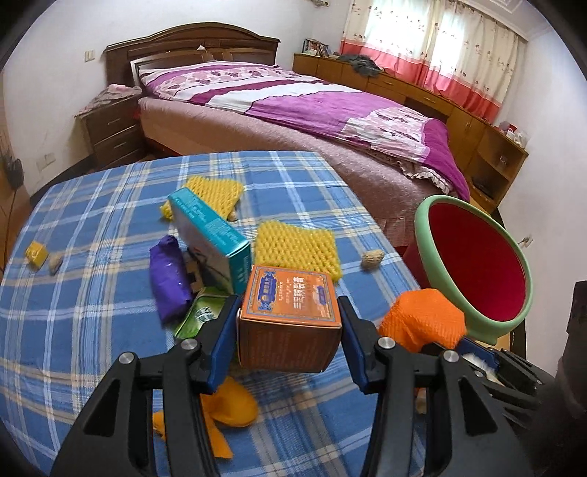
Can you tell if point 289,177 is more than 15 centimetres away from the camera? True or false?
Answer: True.
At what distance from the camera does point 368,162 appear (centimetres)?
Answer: It's roughly 64.5 centimetres from the lens.
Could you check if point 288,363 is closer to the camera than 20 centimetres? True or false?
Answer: True.
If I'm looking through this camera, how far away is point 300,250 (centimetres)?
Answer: It's about 21.3 centimetres away.
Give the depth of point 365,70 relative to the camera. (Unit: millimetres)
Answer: Looks like 2129 millimetres.
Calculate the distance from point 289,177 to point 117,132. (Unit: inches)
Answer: 60.6 inches
